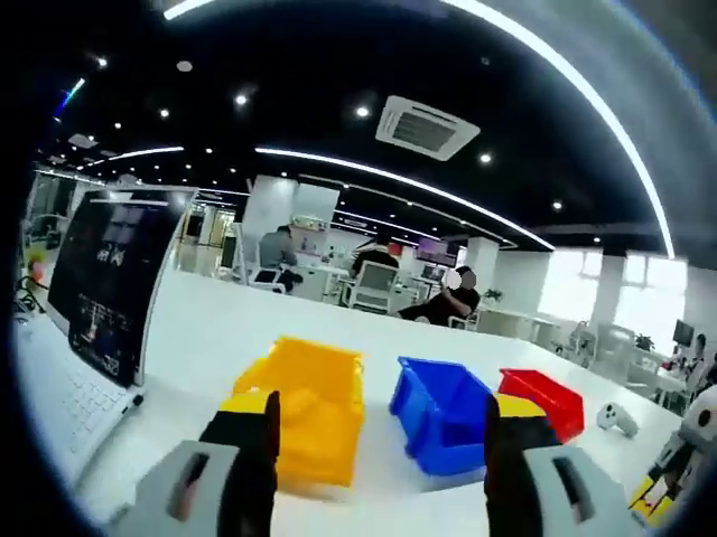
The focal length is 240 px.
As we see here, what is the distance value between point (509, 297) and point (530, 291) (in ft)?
2.131

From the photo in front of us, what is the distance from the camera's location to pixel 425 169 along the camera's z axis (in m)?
3.338

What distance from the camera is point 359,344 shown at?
585mm

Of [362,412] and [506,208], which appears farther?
[506,208]

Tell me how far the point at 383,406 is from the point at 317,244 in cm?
369.7

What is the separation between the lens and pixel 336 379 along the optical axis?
29.6 cm

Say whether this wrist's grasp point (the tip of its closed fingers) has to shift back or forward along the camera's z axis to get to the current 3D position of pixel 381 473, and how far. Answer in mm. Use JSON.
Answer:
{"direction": "forward", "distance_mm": 64}

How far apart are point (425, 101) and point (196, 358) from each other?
2379 millimetres

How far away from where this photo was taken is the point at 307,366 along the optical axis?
0.296m

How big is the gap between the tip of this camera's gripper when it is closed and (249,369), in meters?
0.140

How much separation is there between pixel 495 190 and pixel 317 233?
120.66 inches

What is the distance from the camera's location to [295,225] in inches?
145.09

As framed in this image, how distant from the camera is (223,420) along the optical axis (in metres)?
0.069

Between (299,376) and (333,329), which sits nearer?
(299,376)

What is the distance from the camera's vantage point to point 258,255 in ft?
7.739

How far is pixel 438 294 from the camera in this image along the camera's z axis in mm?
2507

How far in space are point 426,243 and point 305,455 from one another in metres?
3.389

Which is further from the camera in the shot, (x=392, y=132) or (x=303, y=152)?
(x=303, y=152)

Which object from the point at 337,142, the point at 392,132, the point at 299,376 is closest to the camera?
the point at 299,376

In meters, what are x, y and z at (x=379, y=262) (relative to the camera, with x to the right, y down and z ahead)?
(0.042, -0.300, 2.698)

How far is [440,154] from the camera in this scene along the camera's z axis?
2.420 meters

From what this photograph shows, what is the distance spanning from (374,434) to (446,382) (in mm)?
143

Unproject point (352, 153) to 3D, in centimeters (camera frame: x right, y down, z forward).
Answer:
(-36.3, -210.1, 324.3)

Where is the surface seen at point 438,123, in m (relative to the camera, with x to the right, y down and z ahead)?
(0.610, -1.602, 1.825)

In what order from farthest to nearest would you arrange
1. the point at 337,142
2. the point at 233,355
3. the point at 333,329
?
the point at 337,142, the point at 333,329, the point at 233,355

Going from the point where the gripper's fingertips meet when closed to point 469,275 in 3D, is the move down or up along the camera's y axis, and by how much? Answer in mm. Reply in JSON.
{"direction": "up", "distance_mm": 192}

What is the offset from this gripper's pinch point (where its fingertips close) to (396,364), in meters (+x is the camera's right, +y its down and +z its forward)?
(0.048, 0.118, 0.382)
